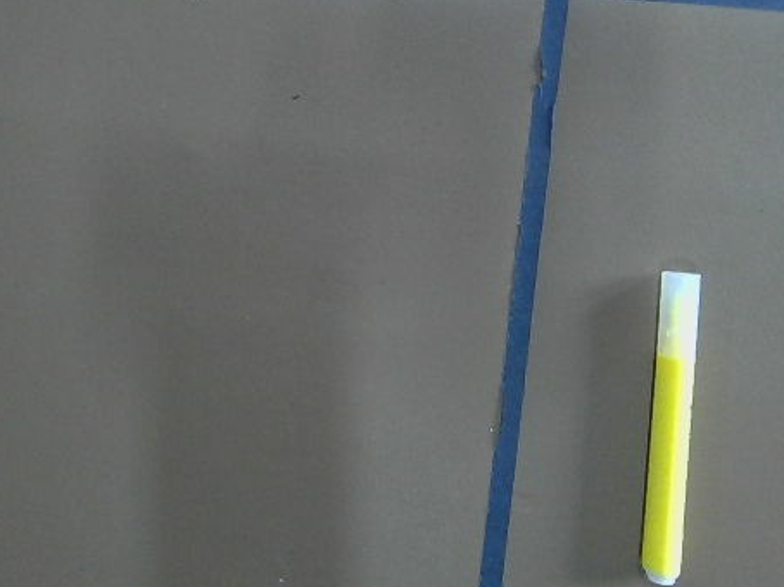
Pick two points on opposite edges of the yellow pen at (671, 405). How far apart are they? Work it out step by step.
Physical size ≈ 13.2 cm
Endpoints: (659, 584), (681, 274)
Size in the image = √((681 - 659)² + (584 - 274)²) = 311 px
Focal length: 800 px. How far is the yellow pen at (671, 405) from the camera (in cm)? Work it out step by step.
Distance from the camera = focal length × physical size / size in the image = 800 × 13.2 / 311 = 34.0 cm
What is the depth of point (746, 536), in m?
0.344
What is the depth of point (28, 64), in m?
0.367
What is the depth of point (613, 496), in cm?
34.9
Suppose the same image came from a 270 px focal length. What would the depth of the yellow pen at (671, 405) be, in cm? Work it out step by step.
Distance from the camera = focal length × physical size / size in the image = 270 × 13.2 / 311 = 11.5 cm
